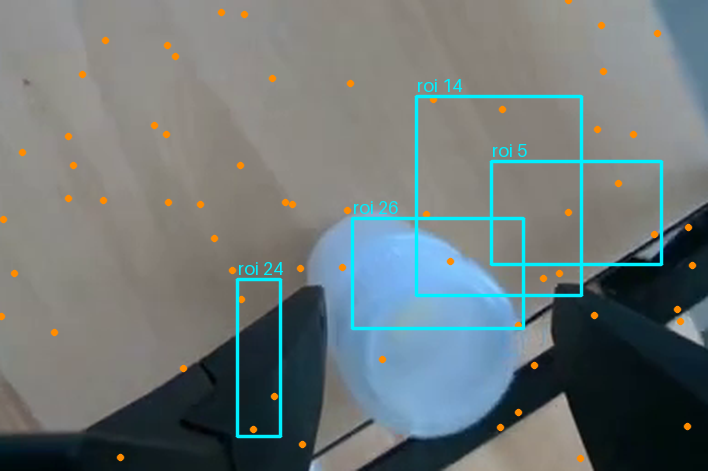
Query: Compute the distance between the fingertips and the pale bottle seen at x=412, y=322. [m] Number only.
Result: 0.012
